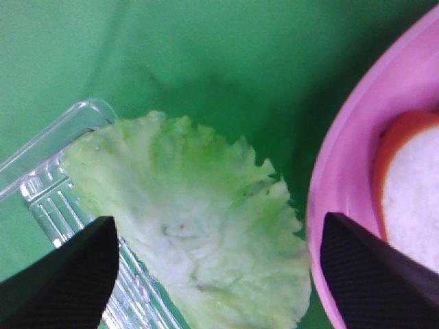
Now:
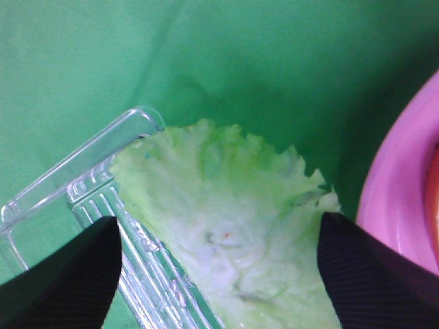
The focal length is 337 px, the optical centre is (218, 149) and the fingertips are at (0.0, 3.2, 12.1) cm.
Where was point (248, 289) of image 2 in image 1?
[205, 279]
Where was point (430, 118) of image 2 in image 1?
[374, 108]
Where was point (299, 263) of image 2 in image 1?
[253, 251]
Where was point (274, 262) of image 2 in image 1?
[229, 251]
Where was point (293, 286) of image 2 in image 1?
[247, 273]
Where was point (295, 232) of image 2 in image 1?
[248, 220]
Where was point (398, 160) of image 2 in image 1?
[346, 147]
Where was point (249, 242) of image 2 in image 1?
[204, 232]
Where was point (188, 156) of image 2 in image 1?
[141, 149]
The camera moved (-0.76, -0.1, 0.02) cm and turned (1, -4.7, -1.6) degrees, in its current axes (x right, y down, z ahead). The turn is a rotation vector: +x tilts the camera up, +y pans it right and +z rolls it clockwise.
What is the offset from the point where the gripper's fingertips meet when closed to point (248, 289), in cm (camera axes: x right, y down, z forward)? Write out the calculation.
In image 1: (205, 279)
Lens distortion: small
Corrected for the turn = (205, 279) rotated by (-1, 4.7, 1.6) degrees = (229, 286)
Disparity in x = 229 - 248 = -19 px
Pixels from centre = 229 - 218 = 11 px
Depth = (focal length * move right - pixels from centre * move ahead) / disparity = (337 * (-0.76) - 11 * 0.02) / (-19) = (-256.12 - 0.22) / (-19) = -256.34 / (-19) = 13.5 cm
Right of the camera = (x - centre x) * depth / focal length = (248 - 218) * 13.5 / 337 = 1.2 cm
Down from the camera = (y - centre y) * depth / focal length = (289 - 149) * 13.5 / 337 = 5.6 cm
Offset = (right, down, depth) - fingertips = (1.2, 5.6, 13.5) - (0.0, 3.2, 12.1) = (1.2, 2.4, 1.4) cm
Is that point where the fingertips would close? no
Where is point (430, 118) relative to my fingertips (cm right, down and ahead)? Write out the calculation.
In image 1: (374, 108)
Lens distortion: small
Corrected for the turn = (374, 108) rotated by (-1, 4.7, 1.6) degrees = (410, 117)
Disparity in x = 410 - 430 = -20 px
Pixels from centre = 410 - 218 = 192 px
Depth = (focal length * move right - pixels from centre * move ahead) / disparity = (337 * (-0.76) - 192 * 0.02) / (-20) = (-256.12 - 3.84) / (-20) = -259.96 / (-20) = 13.0 cm
Right of the camera = (x - centre x) * depth / focal length = (430 - 218) * 13.0 / 337 = 8.2 cm
Down from the camera = (y - centre y) * depth / focal length = (118 - 149) * 13.0 / 337 = -1.2 cm
Offset = (right, down, depth) - fingertips = (8.2, -1.2, 13.0) - (0.0, 3.2, 12.1) = (8.2, -4.4, 0.9) cm
Is that point where the fingertips would close? no
